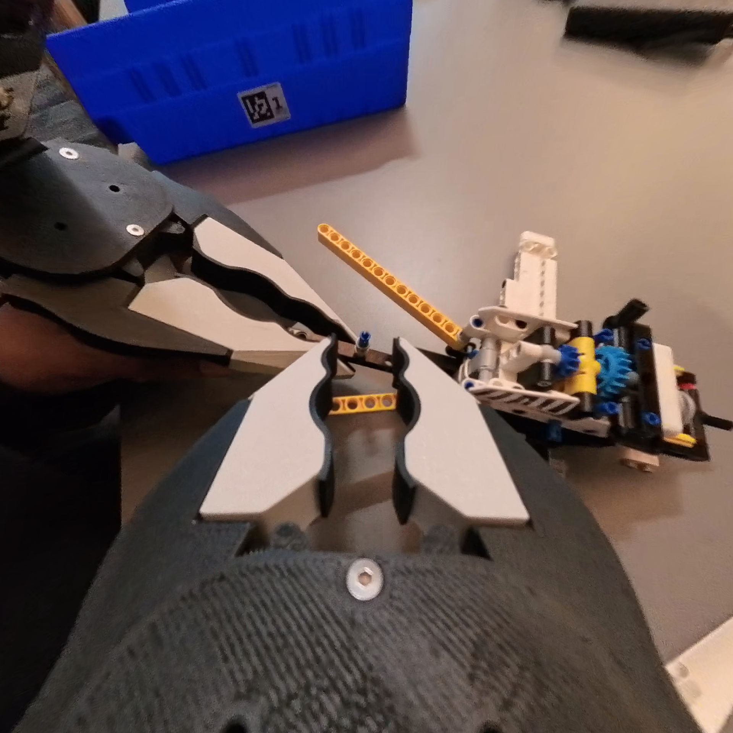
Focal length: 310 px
Say how far the spot at [93, 179] is from the blue bin at [237, 72]. (Unit: millimetres) Reply in plain English.
Best guess: 212 mm.
Which object has the greater depth, the spot at [612, 467] or the blue bin at [237, 72]? Reply in plain English.
It would be the blue bin at [237, 72].
What's the depth of the spot at [107, 539] in this frame? (Unit: millimetres) Reply in plain English.
The spot at [107, 539] sits about 180 mm away.
the spot at [168, 422] vs the spot at [93, 179], which is further away
Reply in plain English.
It would be the spot at [168, 422].
Could you tell me how far apart the spot at [265, 59] and the spot at [107, 539] really are? (Unit: millimetres) Reply in plain English.
Just about 366 mm.
